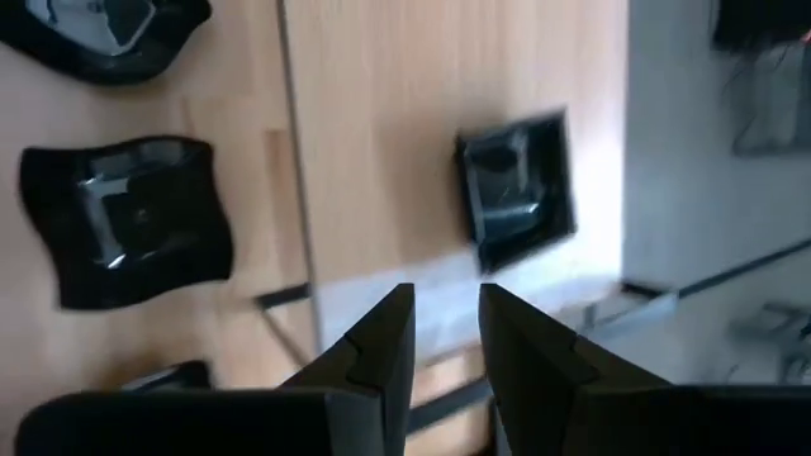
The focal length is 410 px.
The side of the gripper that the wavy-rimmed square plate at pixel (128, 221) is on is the left.
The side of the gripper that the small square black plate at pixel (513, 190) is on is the right.
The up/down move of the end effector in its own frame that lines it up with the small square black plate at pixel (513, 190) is 0.7 cm up.
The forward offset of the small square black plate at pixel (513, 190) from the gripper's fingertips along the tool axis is 8.1 cm.
